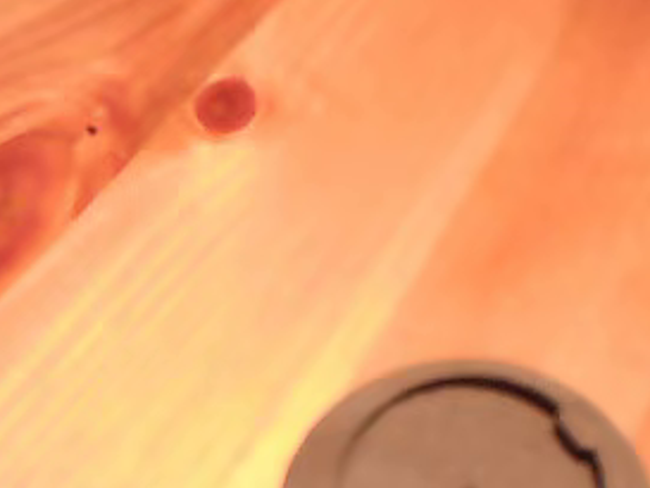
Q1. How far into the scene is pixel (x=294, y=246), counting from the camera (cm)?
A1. Around 17.0 centimetres.

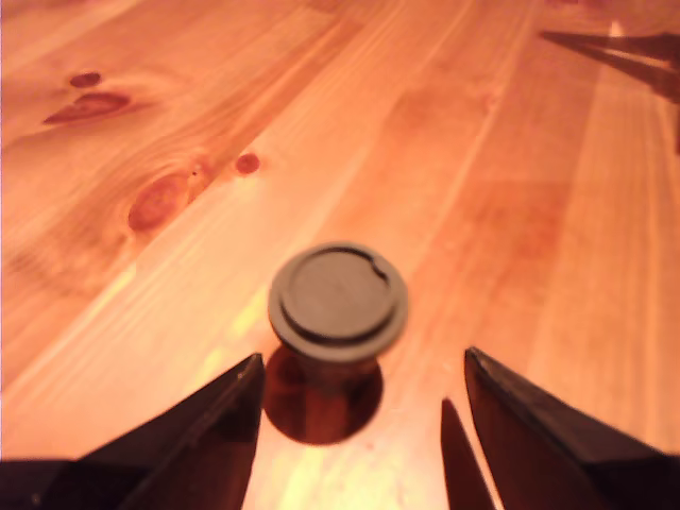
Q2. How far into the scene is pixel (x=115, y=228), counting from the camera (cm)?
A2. Around 18.3 centimetres.

